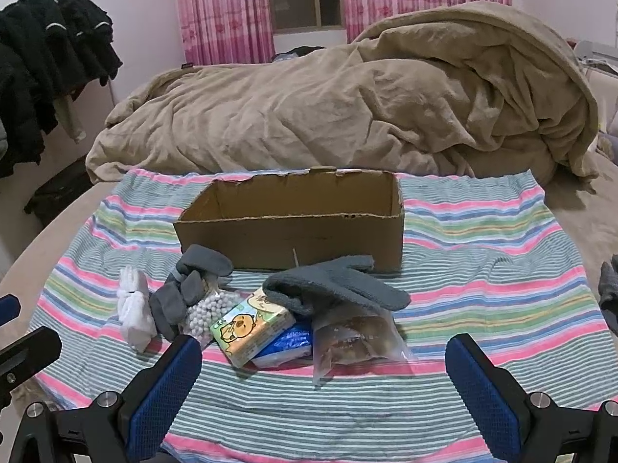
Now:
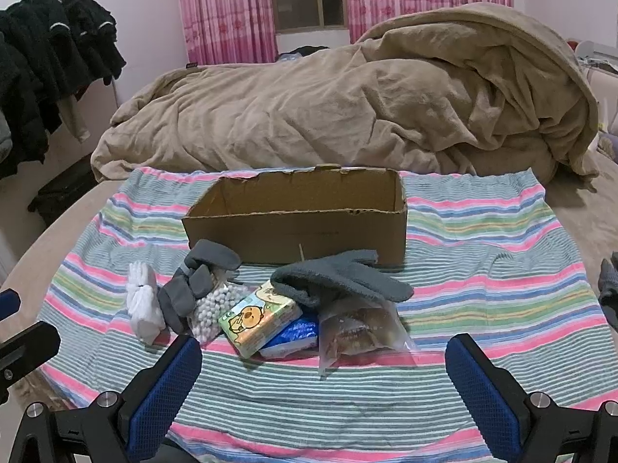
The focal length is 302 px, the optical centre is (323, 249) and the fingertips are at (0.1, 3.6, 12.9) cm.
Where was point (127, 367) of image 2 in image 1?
[119, 375]
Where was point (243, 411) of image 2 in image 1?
[236, 421]
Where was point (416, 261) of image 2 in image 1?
[414, 266]
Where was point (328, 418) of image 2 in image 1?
[323, 429]
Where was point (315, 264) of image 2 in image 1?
[308, 271]
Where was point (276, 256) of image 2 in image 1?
[270, 262]
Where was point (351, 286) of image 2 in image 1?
[345, 294]
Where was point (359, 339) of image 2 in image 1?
[355, 348]
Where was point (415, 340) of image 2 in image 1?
[412, 348]
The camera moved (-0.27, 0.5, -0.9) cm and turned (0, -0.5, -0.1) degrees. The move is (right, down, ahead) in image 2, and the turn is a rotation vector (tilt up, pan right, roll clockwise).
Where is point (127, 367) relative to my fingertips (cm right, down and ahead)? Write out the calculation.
Same point in image 1: (119, 375)
Lens distortion: too large to triangulate
Depth by eye: about 23.7 cm
Right of the camera: about -19.4 cm
Down from the camera: about 11.8 cm
From the fingertips = (right, down, depth) - fingertips = (-19.4, 11.8, 23.7) - (0.1, 3.6, 12.9) = (-19.5, 8.2, 10.8) cm
Between the fingers? no
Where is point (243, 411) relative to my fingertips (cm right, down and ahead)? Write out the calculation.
Same point in image 1: (236, 421)
Lens distortion: too large to triangulate
Depth by eye: about 22.2 cm
Right of the camera: about -6.7 cm
Down from the camera: about 13.7 cm
From the fingertips = (right, down, depth) - fingertips = (-6.7, 13.7, 22.2) - (0.1, 3.6, 12.9) = (-6.8, 10.1, 9.3) cm
Between the fingers? no
